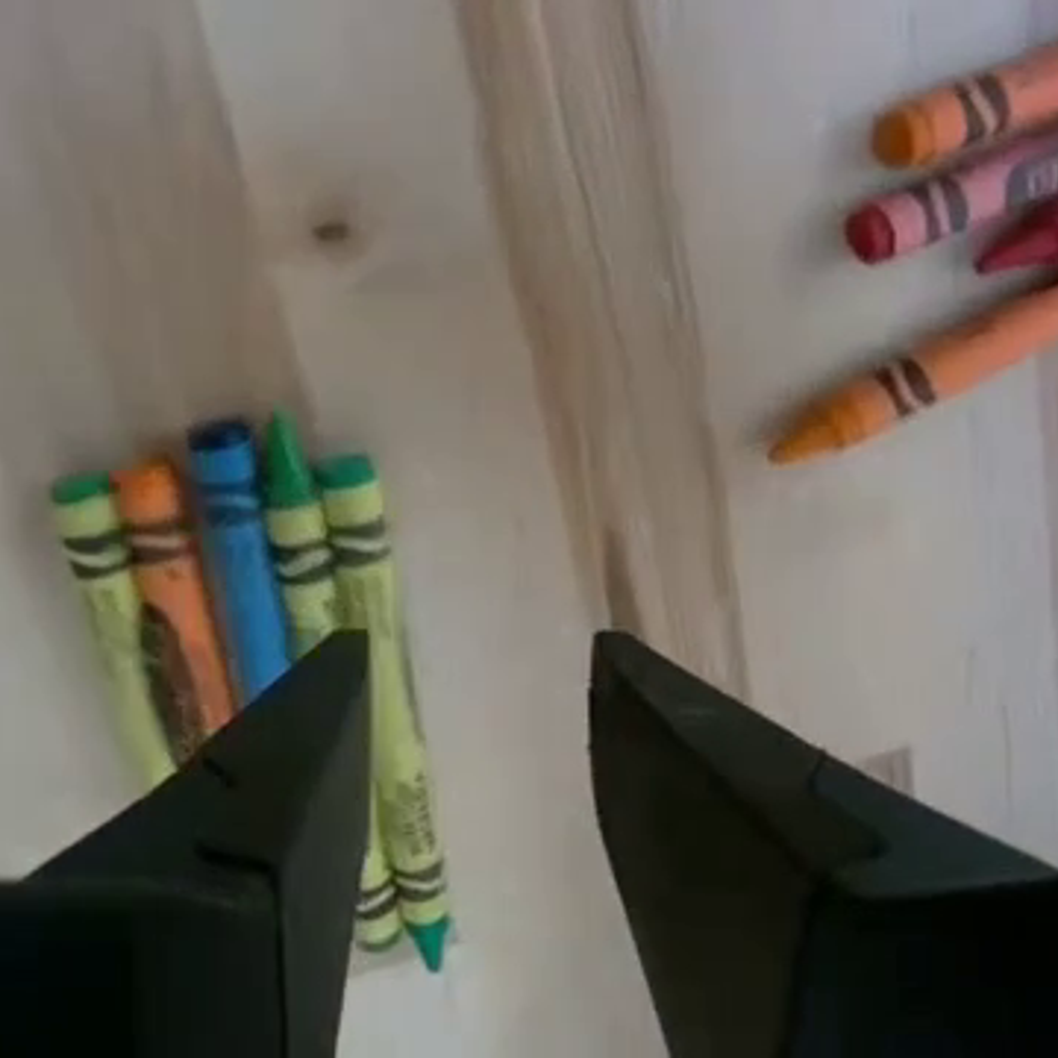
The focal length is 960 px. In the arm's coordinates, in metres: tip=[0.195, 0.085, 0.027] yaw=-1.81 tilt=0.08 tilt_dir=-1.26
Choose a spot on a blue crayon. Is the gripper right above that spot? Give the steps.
Blue crayon: at (221, 445)
Spot straight below the gripper: (458, 560)
Offset right in the picture ≈ -0.035 m
Offset up in the picture ≈ 0.020 m
Picture right, in the arm's axes = (cos(yaw), sin(yaw)) = (cos(-1.81), sin(-1.81)) = (-0.237, -0.972)
Picture up, in the arm's axes = (-sin(yaw), cos(yaw)) = (0.972, -0.237)
Move = offset right × picture right + offset up × picture up = -0.035 × (-0.237, -0.972) + 0.020 × (0.972, -0.237) = (0.028, 0.029) m
Target = tip + move = (0.195, 0.085) + (0.028, 0.029) = (0.223, 0.114) m
Distance to move = √(0.028² + 0.029²) = 0.040 m
Lined up (within 0.02 m)? 0.040 ≥ 0.02, so no
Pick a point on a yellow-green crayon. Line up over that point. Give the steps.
Yellow-green crayon: at (345, 474)
Spot straight below the gripper: (458, 560)
Offset right in the picture ≈ -0.017 m
Offset up in the picture ≈ 0.014 m
Picture right, in the arm's axes = (cos(yaw), sin(yaw)) = (cos(-1.81), sin(-1.81)) = (-0.237, -0.972)
Picture up, in the arm's axes = (-sin(yaw), cos(yaw)) = (0.972, -0.237)
Move = offset right × picture right + offset up × picture up = -0.017 × (-0.237, -0.972) + 0.014 × (0.972, -0.237) = (0.018, 0.013) m
Target = tip + move = (0.195, 0.085) + (0.018, 0.013) = (0.213, 0.098) m
Distance to move = √(0.018² + 0.013²) = 0.022 m
Lined up already (within 0.02 m)? 0.022 ≥ 0.02, so no
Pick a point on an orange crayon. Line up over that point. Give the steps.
Orange crayon: at (991, 342)
Spot straight below the gripper: (458, 560)
Offset right in the picture ≈ 0.079 m
Offset up in the picture ≈ 0.034 m
Picture right, in the arm's axes = (cos(yaw), sin(yaw)) = (cos(-1.81), sin(-1.81)) = (-0.237, -0.972)
Picture up, in the arm's axes = (-sin(yaw), cos(yaw)) = (0.972, -0.237)
Move = offset right × picture right + offset up × picture up = 0.079 × (-0.237, -0.972) + 0.034 × (0.972, -0.237) = (0.014, -0.085) m
Target = tip + move = (0.195, 0.085) + (0.014, -0.085) = (0.209, 0.000) m
Distance to move = √(0.014² + (-0.085)²) = 0.086 m
Lined up already (within 0.02 m)? 0.086 ≥ 0.02, so no
